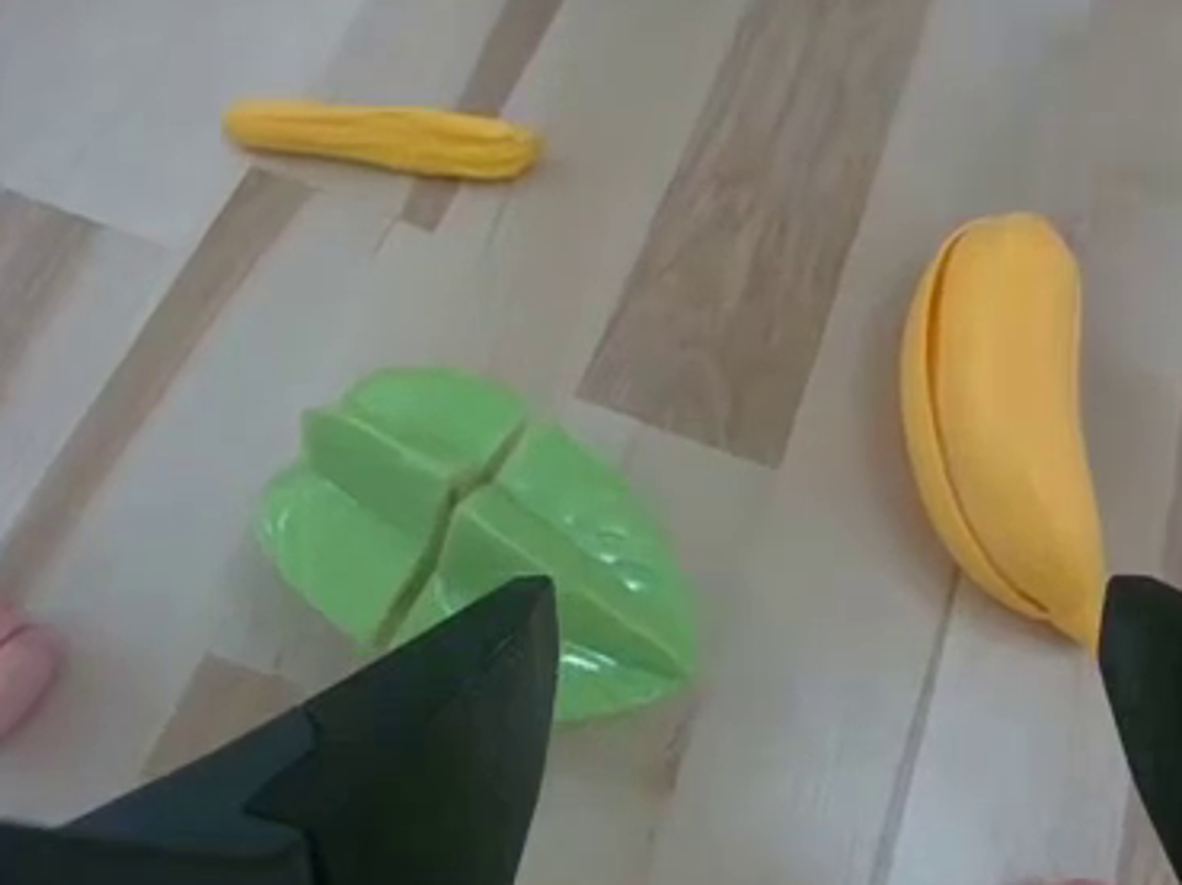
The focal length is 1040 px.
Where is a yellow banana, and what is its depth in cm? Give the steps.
Pixel: (991, 340)
Endpoints: (980, 221), (1014, 609)
Span in pixels = √((1014 - 980)² + (609 - 221)²) = 389 px
Actual span ≈ 8.4 cm
Depth = focal length · actual span / span in pixels = 1040 · 8.4 / 389 = 22.5 cm
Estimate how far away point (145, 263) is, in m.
0.219
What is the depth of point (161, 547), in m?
0.197
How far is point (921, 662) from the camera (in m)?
0.212
